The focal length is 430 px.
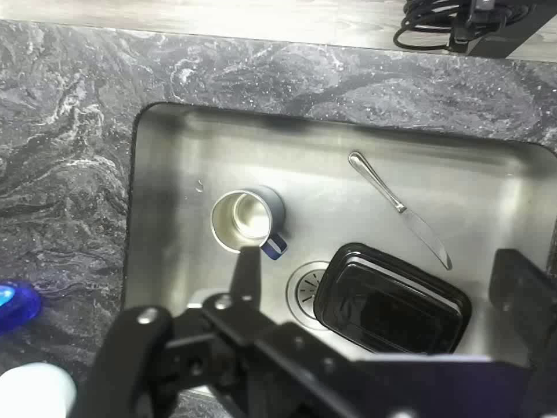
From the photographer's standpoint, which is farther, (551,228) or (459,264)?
(459,264)

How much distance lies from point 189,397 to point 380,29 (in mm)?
1075

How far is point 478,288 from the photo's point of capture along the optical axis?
622mm

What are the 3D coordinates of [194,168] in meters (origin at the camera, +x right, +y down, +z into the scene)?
(-0.137, -0.066, 0.706)

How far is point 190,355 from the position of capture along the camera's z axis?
0.11 m

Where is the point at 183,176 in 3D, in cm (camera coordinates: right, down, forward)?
(-15.5, -5.4, 70.5)

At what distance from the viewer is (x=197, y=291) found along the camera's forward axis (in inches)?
28.99

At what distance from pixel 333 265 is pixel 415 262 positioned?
0.410 ft

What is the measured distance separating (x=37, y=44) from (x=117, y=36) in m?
0.12

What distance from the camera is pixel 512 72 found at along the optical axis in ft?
1.49

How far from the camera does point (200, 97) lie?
1.756 feet

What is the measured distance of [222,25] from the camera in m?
1.32

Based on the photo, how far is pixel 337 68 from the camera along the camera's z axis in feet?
1.62

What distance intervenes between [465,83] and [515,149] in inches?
5.71

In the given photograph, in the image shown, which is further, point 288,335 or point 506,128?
point 506,128

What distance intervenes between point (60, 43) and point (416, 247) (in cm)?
56.9

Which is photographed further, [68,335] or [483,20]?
[68,335]

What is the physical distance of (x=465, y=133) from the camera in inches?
18.64

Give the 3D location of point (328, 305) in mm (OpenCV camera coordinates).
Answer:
(78, 150, 655)

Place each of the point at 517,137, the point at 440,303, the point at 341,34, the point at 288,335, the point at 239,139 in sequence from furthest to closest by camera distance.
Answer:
the point at 341,34 > the point at 239,139 > the point at 440,303 > the point at 517,137 > the point at 288,335

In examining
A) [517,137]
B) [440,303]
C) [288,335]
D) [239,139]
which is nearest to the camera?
[288,335]

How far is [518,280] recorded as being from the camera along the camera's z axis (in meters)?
0.14

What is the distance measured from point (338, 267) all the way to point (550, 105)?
350 millimetres
